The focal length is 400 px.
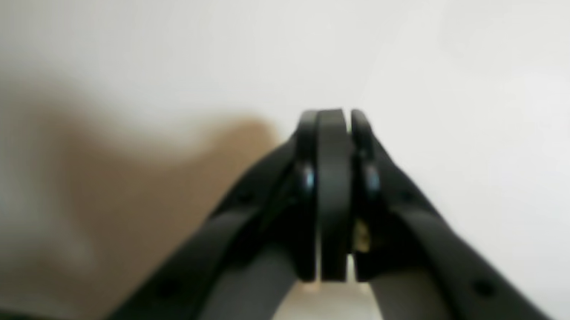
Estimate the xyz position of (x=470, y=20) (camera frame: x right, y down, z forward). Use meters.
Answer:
(0.069, -0.052, 0.143)

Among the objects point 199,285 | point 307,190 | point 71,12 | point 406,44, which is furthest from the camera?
point 71,12

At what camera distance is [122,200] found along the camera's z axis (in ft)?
0.669

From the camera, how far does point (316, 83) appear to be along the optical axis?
0.545ft

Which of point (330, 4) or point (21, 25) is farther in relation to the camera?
point (21, 25)

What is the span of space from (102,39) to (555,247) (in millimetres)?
218

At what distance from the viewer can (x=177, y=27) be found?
0.191 metres

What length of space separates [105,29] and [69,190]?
0.270ft

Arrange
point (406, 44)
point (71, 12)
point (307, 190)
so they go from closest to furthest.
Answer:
point (307, 190) → point (406, 44) → point (71, 12)

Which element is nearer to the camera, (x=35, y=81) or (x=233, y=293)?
(x=233, y=293)

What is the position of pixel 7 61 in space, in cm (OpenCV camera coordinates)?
(-14.5, -5.2, 22.8)

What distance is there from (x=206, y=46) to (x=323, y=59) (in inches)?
2.18

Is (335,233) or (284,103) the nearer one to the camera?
(335,233)

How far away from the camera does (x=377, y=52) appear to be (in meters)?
0.157

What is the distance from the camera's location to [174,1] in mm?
192

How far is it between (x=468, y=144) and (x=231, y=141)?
9.9 cm

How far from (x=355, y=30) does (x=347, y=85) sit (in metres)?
0.022

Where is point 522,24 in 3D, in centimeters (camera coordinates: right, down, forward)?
(8.5, -4.9, 13.6)

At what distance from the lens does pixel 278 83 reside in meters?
0.173

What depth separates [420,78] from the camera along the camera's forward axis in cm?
15.0

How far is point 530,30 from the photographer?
5.32 inches

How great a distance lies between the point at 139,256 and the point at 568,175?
0.608 ft

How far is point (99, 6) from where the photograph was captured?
0.681 ft
